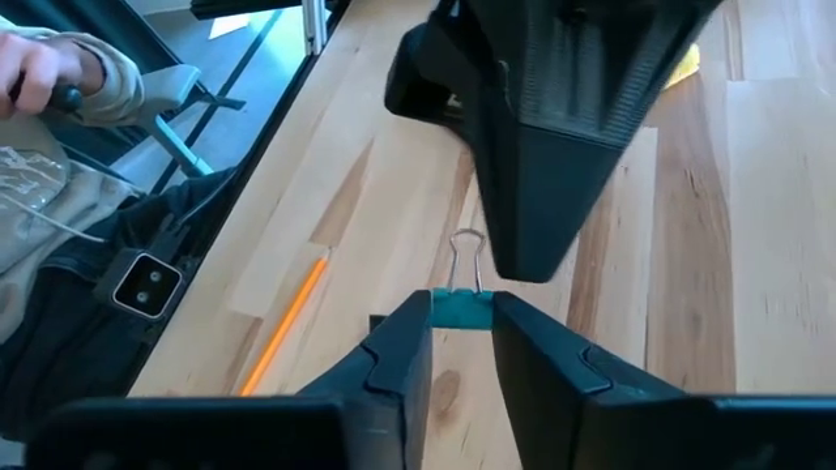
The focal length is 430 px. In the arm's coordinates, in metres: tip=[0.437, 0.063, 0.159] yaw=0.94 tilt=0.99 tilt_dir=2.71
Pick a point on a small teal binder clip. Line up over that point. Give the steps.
Small teal binder clip: pixel (460, 310)
Going straight down, the gripper lands at: (467, 307)
Gap right in the image ~ -0.001 m
Gap up in the image ~ -0.002 m
Image right, in the arm's axes = (cos(yaw), sin(yaw)) = (cos(0.94), sin(0.94)) = (0.590, 0.808)
Image up, in the arm's axes = (-sin(yaw), cos(yaw)) = (-0.808, 0.590)
Move = gap right * image right + gap up * image up = -0.001 * (0.590, 0.808) + (-0.002) * (-0.808, 0.590) = (0.001, -0.002) m
Target = tip + move = (0.437, 0.063) + (0.001, -0.002) = (0.438, 0.061) m
Length of the move = sqrt(0.001**2 + (-0.002)**2) = 0.002 m
Lined up already (within 0.02 m)? 0.002 < 0.02, so yes
